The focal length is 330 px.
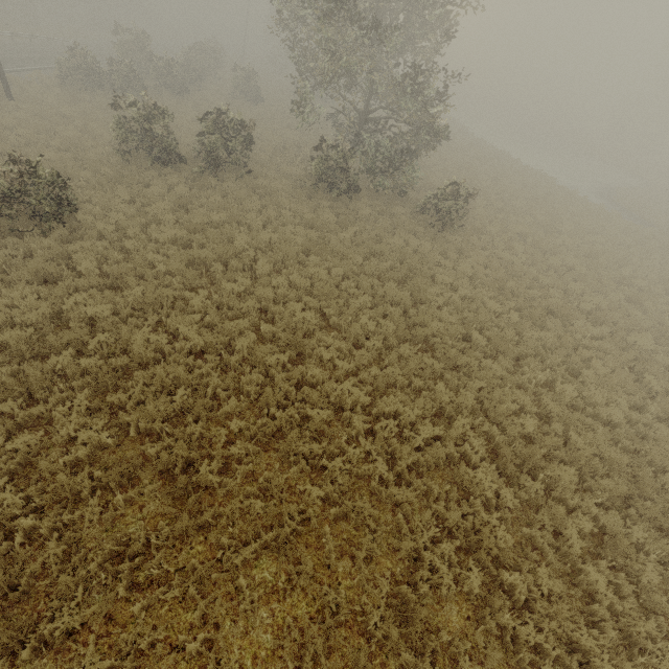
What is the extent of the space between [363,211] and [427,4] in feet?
34.6

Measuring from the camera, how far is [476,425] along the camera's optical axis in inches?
326

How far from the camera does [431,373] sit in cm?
916

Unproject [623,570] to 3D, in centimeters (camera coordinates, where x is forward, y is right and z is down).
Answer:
(657, 567, 463)

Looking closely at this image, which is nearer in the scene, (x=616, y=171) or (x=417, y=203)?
(x=417, y=203)

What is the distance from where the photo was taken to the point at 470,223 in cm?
1870

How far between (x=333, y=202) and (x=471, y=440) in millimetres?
12955

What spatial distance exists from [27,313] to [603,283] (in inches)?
834

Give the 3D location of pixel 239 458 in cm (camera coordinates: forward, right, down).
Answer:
(672, -190, 249)

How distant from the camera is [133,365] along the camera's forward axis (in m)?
7.67

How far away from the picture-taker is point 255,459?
6.78 meters

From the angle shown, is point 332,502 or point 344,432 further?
point 344,432

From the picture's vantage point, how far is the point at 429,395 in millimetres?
8578

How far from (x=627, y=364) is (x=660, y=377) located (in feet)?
2.92

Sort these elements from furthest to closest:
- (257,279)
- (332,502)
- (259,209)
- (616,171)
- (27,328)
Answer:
(616,171) → (259,209) → (257,279) → (27,328) → (332,502)

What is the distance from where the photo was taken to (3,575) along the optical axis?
448 centimetres

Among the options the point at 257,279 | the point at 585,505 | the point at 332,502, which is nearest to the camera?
the point at 332,502

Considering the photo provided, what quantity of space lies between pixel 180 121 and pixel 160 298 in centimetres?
1798

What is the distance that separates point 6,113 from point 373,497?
23795 millimetres

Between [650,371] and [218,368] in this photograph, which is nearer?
[218,368]

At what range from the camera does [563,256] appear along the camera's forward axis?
17062 mm
